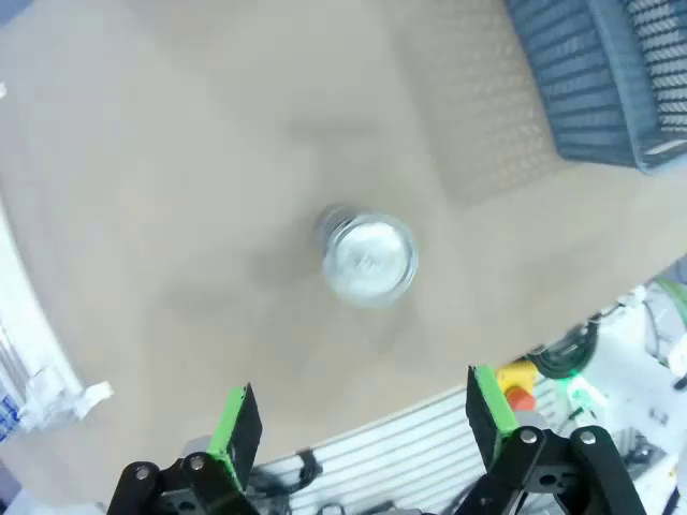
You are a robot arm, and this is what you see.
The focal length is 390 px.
### Give me the range from the camera to pixel 91,234. (Unit: mm)
321

### which one closer to camera, pixel 511,168 or pixel 225,93?
pixel 225,93

### Estimate the true distance between pixel 91,234 and pixel 511,168. (Unit: mm)
427

